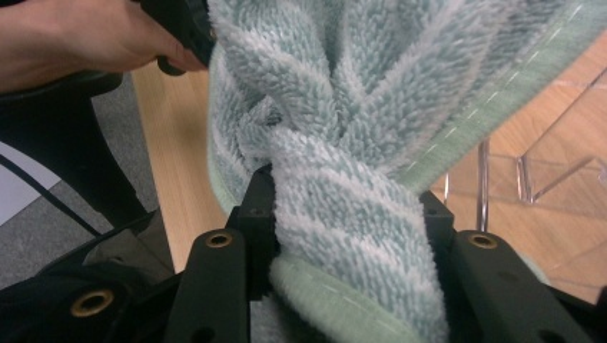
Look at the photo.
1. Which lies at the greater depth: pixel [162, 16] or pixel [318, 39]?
Pixel [162, 16]
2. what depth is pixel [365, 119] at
7.0 centimetres
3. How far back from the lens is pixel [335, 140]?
7.4 centimetres
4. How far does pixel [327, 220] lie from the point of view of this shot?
6.9 centimetres
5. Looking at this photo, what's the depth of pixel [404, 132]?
6.7 centimetres
